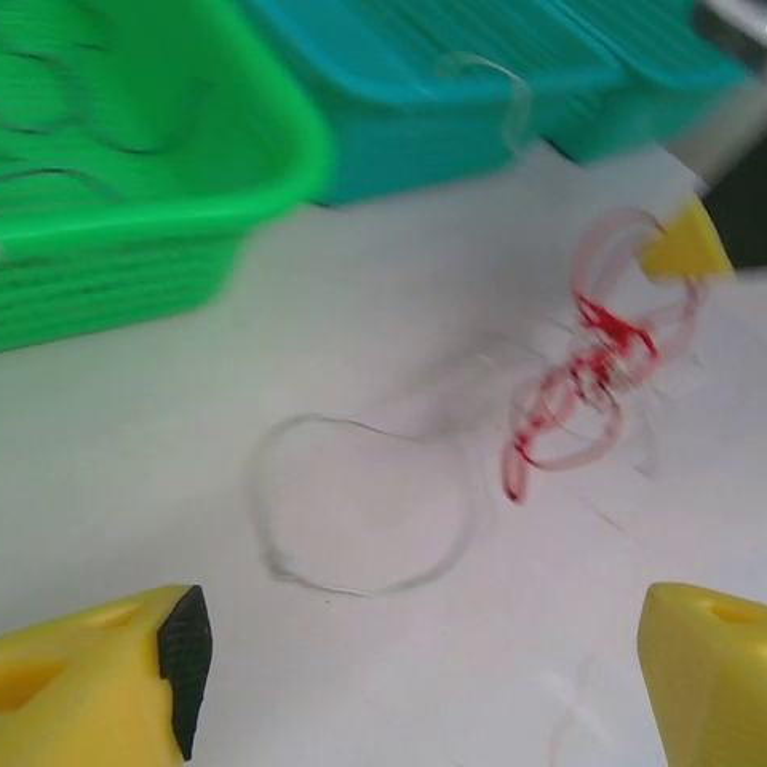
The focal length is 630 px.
So is the green basket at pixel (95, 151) left of the fingers, or right of them? Reply in plain English.
That's left.
Which way, up or down in its own camera frame, should the end effector shift to point directly at the green basket? Reply in plain English.
Up, as the camera sees it.
Estimate the distance between the camera and the green basket. Reply in plain English.
Around 359 millimeters.
